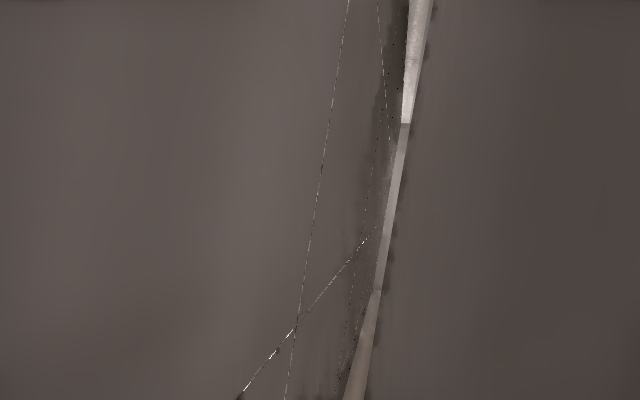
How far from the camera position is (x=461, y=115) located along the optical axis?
69 mm

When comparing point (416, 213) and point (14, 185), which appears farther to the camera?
point (416, 213)

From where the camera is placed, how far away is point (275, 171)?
20.8 cm

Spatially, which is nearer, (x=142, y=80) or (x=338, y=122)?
(x=142, y=80)

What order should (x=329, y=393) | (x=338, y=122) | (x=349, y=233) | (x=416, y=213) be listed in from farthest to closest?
(x=329, y=393) > (x=349, y=233) > (x=338, y=122) > (x=416, y=213)

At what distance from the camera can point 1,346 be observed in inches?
2.78

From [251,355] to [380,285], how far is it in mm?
3227

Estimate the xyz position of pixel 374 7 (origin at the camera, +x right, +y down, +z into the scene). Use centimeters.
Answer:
(11.0, -39.0, 47.3)

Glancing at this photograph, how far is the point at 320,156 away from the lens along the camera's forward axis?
0.313m

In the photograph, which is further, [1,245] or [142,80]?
[142,80]

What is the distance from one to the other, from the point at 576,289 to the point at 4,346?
0.133m

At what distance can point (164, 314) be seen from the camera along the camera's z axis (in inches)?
4.85

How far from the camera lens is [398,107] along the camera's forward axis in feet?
6.241

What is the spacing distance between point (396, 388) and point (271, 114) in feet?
0.619

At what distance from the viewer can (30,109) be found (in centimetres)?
6.8

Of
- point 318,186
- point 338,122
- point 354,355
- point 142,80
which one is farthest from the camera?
point 354,355

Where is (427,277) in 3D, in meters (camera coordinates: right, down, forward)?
(0.036, 0.026, 0.078)

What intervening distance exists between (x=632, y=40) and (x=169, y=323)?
0.171 m

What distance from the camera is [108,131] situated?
8.7 centimetres

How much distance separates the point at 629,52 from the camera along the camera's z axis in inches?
0.66

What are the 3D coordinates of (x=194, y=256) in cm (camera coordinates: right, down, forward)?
(-7.3, 3.3, 13.6)

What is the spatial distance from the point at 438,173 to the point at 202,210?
0.124 meters
